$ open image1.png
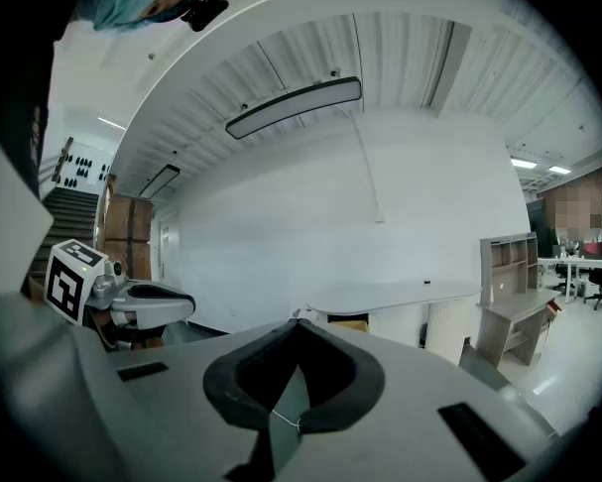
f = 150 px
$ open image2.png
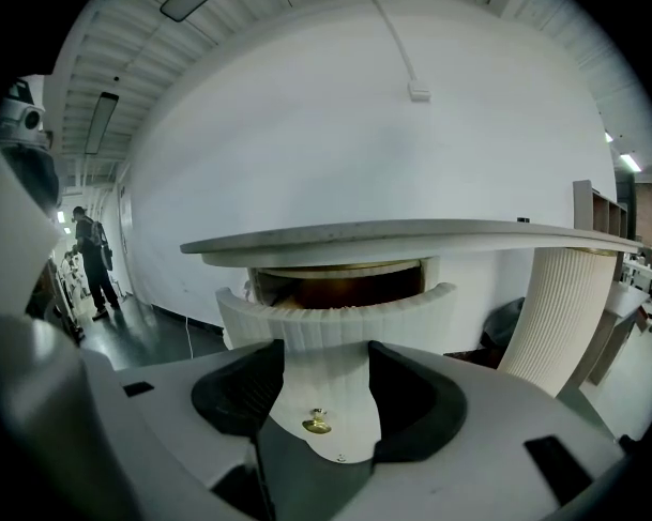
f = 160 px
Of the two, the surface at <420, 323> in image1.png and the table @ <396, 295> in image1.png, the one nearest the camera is the table @ <396, 295> in image1.png.
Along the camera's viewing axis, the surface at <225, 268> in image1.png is 5.9 feet out.
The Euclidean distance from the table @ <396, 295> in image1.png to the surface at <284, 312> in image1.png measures 3.6 feet.
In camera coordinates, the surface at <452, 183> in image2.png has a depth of 1.7 feet.
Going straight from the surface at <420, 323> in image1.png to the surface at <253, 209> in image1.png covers 6.9 feet.
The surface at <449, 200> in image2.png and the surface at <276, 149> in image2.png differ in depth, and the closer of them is the surface at <449, 200> in image2.png.
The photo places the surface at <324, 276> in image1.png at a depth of 4.5 feet.
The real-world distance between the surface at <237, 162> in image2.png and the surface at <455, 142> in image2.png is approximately 3.5 feet.
